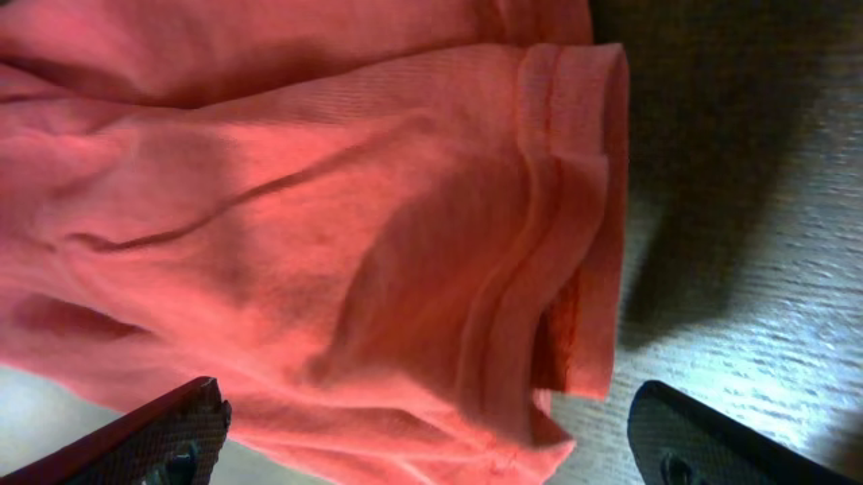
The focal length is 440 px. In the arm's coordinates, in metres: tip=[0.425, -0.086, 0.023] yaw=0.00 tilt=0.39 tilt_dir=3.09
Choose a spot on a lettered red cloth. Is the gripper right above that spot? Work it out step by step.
Lettered red cloth: at (313, 175)
Where the gripper would land: (426, 401)
Gap right in the image ≈ -0.035 m
Gap up in the image ≈ 0.043 m
Image right, in the arm's axes = (cos(yaw), sin(yaw)) = (cos(0.00), sin(0.00)) = (1.000, 0.000)
Image up, in the arm's axes = (-sin(yaw), cos(yaw)) = (0.000, 1.000)
Move = gap right * image right + gap up * image up = -0.035 * (1.000, 0.000) + 0.043 * (0.000, 1.000) = (-0.035, 0.043) m
New position = tip + move = (0.425, -0.086) + (-0.035, 0.043) = (0.390, -0.043) m
Distance to move = sqrt((-0.035)^2 + 0.043^2) = 0.055 m
Lined up (within 0.02 m)? 0.055 >= 0.02, so no
